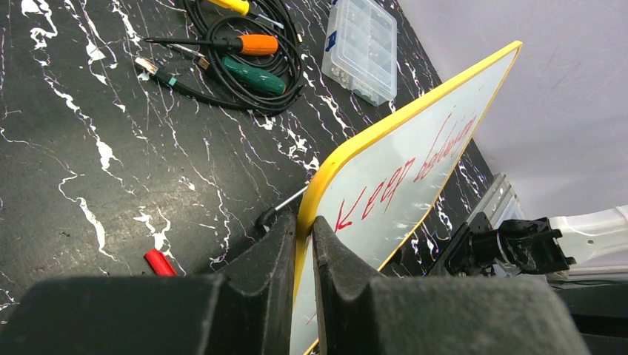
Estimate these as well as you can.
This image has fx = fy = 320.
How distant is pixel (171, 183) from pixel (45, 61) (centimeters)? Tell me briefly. 15.7 centimetres
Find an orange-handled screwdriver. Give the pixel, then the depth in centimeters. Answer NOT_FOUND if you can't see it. (252, 45), 41.4 centimetres
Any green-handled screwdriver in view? Yes
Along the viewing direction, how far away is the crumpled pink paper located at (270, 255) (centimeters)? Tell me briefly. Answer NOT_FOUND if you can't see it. NOT_FOUND
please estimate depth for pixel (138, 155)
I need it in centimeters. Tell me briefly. 31.4 centimetres.
